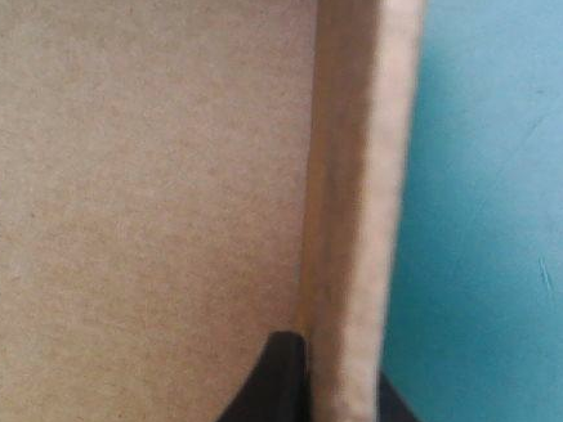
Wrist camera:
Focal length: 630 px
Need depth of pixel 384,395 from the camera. 9.4 cm
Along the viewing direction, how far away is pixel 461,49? 19.6 cm
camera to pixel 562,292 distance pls 19.0 cm
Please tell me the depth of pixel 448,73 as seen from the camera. 19.7 cm
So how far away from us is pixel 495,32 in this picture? 19.4 cm
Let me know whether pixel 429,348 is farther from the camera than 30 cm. nope
